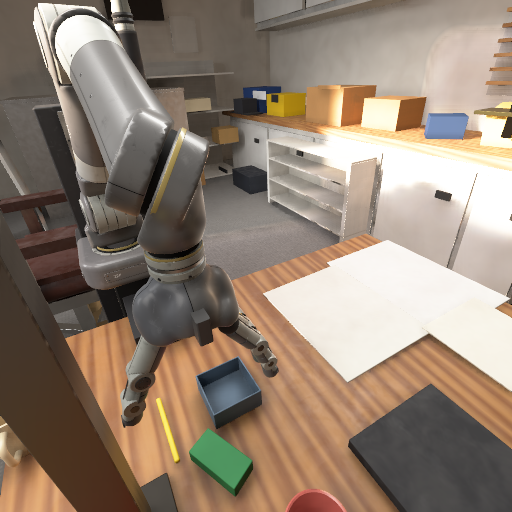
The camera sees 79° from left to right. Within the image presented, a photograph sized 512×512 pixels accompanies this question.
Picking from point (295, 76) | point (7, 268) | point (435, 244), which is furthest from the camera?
point (295, 76)

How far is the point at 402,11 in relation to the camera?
288.6 centimetres

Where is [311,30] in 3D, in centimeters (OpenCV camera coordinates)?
(70.8, -287.6, 393.1)

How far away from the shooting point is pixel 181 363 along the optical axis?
0.72 m

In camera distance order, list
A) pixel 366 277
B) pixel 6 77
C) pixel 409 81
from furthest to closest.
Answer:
pixel 6 77, pixel 409 81, pixel 366 277

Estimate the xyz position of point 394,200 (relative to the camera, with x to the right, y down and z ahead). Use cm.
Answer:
(107.2, -42.9, 238.4)

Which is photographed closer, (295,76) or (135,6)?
(135,6)

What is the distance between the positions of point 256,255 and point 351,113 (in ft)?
4.90

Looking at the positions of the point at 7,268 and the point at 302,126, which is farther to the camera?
the point at 302,126

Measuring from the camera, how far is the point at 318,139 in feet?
9.65

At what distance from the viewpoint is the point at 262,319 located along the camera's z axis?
83.6cm

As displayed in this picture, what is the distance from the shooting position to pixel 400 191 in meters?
2.31

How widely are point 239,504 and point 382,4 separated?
12.774 ft

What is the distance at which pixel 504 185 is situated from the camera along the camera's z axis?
5.636ft

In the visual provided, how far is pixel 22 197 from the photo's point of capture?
1646 mm

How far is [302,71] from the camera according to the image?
428.7 cm

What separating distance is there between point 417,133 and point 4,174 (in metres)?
4.64

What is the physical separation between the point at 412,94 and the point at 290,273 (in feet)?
9.71

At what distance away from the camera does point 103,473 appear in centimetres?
31.9

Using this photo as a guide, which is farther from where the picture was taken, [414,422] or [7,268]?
[414,422]

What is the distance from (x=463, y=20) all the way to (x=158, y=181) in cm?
339.7

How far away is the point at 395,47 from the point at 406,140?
162.8 centimetres

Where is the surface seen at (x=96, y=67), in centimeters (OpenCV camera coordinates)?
(-15.9, -18.8, 30.7)
